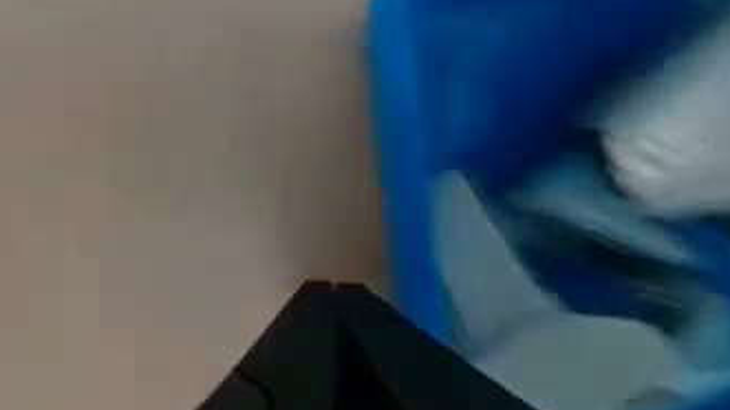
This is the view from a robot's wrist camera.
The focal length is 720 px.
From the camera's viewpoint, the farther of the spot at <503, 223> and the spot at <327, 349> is the spot at <503, 223>.
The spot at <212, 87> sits 140 mm from the camera.
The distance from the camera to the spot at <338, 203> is 155 mm.
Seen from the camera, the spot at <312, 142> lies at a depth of 149 mm.
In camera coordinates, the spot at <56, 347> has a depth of 146 mm.
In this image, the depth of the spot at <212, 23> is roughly 136 mm.
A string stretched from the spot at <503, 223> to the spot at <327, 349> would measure 70 mm.
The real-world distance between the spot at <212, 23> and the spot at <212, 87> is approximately 12 mm.
